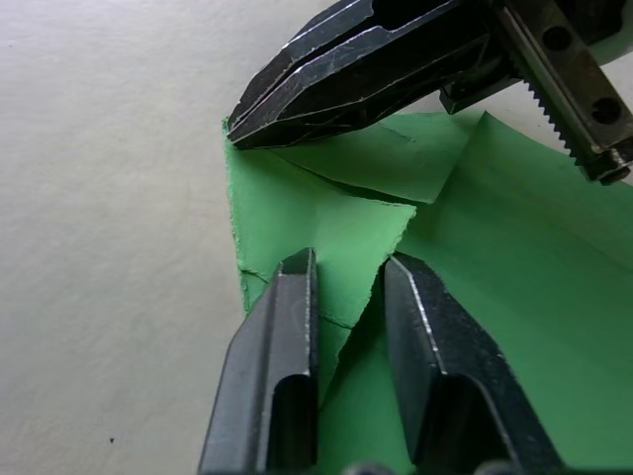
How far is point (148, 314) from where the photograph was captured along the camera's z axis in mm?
92

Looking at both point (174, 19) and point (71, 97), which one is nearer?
point (71, 97)

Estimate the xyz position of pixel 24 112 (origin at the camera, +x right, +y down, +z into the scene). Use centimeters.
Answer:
(-8.7, -3.7, 11.4)

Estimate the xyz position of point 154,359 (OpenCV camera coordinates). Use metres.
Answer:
(-0.037, 0.028, 0.088)

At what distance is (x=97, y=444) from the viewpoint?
0.255ft

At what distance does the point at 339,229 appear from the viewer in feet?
0.344

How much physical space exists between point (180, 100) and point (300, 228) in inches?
2.48

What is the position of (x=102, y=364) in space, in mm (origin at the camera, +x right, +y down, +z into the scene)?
(-47, 28, 85)

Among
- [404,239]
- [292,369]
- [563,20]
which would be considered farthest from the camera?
[404,239]

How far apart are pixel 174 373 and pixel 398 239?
6.2cm

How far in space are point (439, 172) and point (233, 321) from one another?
0.080 metres

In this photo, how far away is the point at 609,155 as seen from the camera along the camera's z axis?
8.7 centimetres

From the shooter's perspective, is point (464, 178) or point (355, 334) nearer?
point (355, 334)

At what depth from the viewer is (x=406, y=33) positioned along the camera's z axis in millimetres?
91

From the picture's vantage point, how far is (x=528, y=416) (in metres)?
0.055

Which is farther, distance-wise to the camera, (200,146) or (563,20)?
(200,146)

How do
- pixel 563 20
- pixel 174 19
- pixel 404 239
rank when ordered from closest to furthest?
pixel 563 20 → pixel 404 239 → pixel 174 19

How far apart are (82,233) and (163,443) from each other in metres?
0.056

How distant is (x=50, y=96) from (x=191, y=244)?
0.227 feet

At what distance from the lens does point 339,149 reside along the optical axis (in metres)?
0.127

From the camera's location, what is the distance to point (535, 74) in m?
0.090

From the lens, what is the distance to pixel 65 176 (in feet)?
0.351
